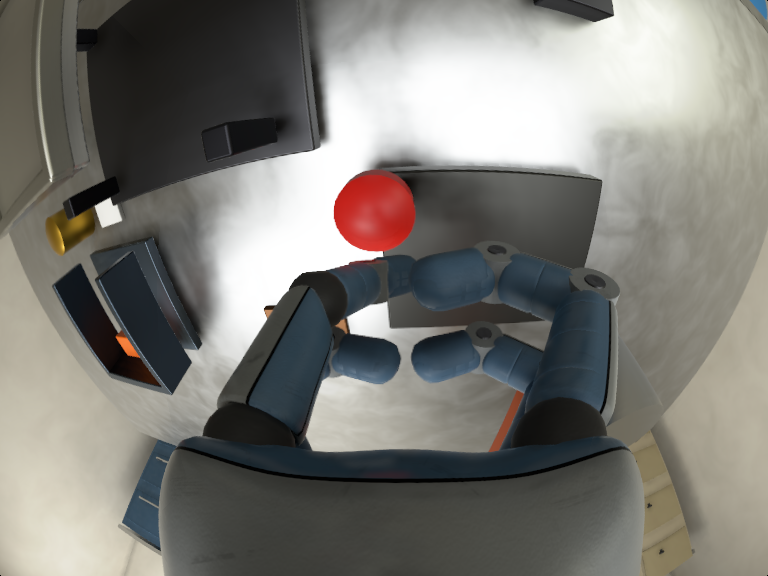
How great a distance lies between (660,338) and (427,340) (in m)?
0.458

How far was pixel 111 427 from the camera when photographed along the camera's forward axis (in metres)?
1.315

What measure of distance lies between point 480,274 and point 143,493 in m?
2.455

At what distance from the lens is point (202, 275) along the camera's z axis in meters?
0.278

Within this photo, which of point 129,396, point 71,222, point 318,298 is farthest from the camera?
point 129,396

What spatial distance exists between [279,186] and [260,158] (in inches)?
1.65

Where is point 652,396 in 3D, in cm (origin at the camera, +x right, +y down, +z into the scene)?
(10.4, 4.2, 7.2)

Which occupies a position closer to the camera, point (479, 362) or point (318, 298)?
point (318, 298)

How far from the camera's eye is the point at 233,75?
0.477ft

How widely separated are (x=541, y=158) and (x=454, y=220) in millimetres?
96

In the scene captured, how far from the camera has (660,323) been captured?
0.926 ft

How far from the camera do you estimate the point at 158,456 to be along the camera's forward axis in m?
1.411

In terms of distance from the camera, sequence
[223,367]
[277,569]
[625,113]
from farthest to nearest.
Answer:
[223,367]
[625,113]
[277,569]

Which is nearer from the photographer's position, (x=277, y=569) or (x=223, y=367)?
(x=277, y=569)

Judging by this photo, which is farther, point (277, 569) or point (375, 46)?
point (375, 46)

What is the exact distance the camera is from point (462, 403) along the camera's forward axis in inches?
14.76

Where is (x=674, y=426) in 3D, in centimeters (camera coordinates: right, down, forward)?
(211.7, 100.9, 115.4)

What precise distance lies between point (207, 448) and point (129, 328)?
0.939ft

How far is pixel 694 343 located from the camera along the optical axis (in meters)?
0.305

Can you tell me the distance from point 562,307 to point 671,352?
1.731 feet

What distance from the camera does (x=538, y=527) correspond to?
0.070 feet

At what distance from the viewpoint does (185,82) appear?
0.472 ft

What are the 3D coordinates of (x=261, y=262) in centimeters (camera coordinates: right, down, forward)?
(-12.0, -2.5, 26.5)
